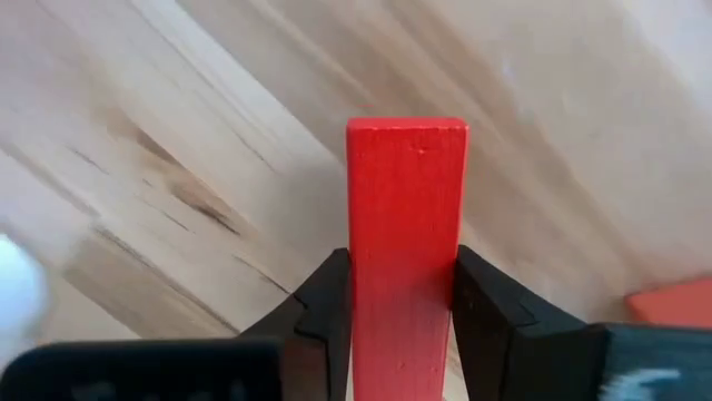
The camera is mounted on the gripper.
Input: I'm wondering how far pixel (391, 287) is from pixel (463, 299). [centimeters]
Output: 2 centimeters.
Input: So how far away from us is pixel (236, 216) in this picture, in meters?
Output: 0.13 meters.
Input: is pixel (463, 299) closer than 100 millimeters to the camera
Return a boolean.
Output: True
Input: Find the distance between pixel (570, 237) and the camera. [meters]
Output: 0.12 meters.
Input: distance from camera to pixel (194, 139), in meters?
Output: 0.13 meters.
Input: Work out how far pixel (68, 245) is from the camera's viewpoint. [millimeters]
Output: 151 millimeters.
